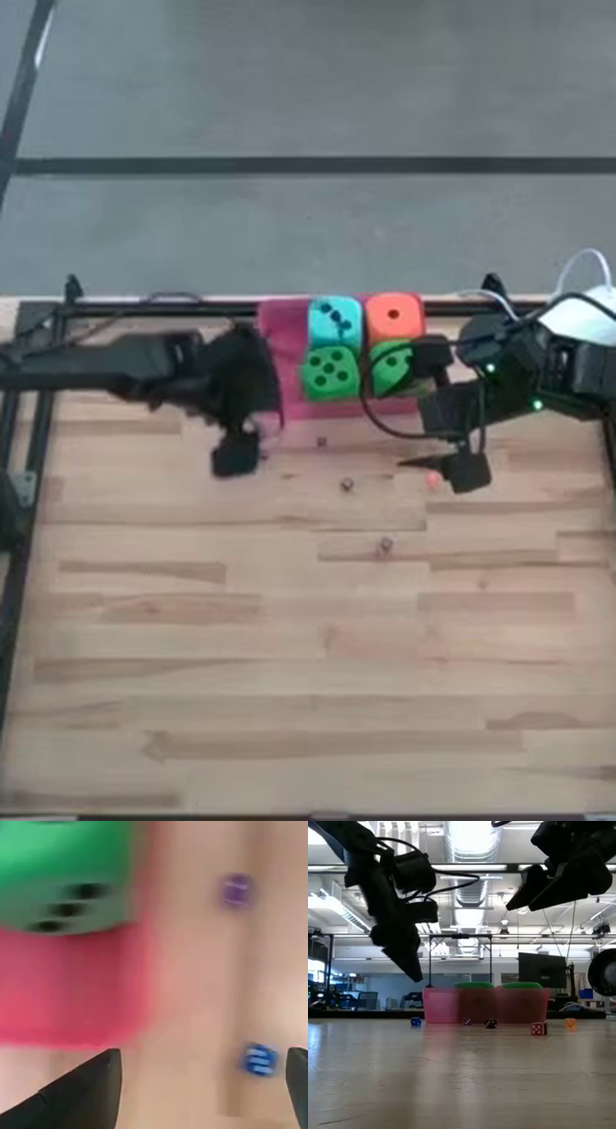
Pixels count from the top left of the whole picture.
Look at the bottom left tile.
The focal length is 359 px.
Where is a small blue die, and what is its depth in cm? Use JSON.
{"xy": [258, 1061], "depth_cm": 17.4}
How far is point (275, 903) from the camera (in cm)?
19.1
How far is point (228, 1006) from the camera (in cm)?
18.8
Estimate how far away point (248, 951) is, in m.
0.190
